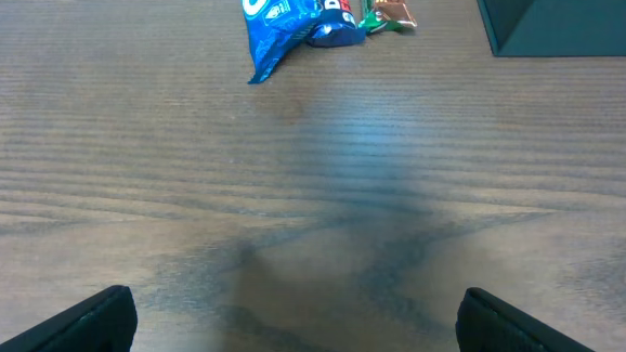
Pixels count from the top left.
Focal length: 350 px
In its own frame, the gripper should go toward the blue cookie packet seen at (282, 9) by 0.2 inches left and 2.9 inches up.
The approach-axis offset between the TCP and the blue cookie packet seen at (282, 9) is 5.8 inches.
